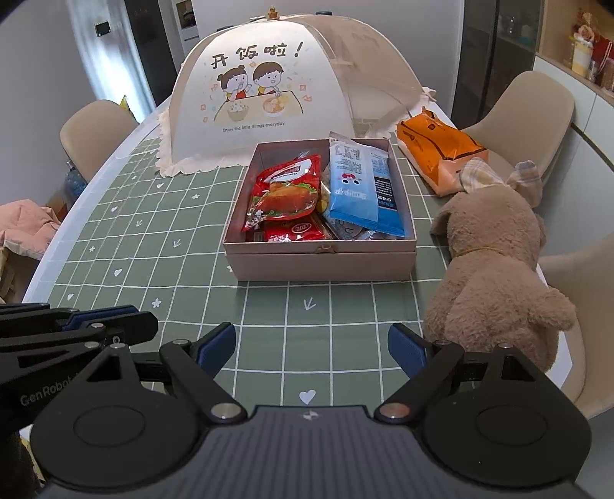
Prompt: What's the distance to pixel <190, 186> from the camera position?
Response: 0.47 m

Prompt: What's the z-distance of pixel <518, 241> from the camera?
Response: 0.23 m

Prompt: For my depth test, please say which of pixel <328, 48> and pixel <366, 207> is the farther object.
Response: pixel <328, 48>

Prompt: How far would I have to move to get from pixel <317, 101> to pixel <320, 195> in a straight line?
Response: 0.23 m

